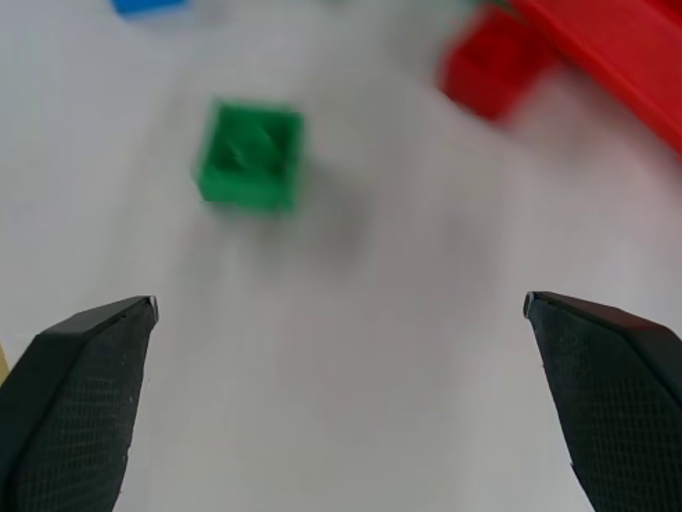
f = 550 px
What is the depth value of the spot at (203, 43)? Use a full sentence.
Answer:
Measured from the camera, the spot at (203, 43) is 9.4 in away.
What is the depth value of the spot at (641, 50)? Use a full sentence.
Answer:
Measured from the camera, the spot at (641, 50) is 7.2 in away.
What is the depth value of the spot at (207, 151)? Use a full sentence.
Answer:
Measured from the camera, the spot at (207, 151) is 7.1 in away.
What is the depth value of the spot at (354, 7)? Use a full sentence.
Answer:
Measured from the camera, the spot at (354, 7) is 9.8 in away.
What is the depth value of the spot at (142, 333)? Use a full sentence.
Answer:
Measured from the camera, the spot at (142, 333) is 3.6 in away.
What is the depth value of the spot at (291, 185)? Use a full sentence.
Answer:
Measured from the camera, the spot at (291, 185) is 7.2 in away.
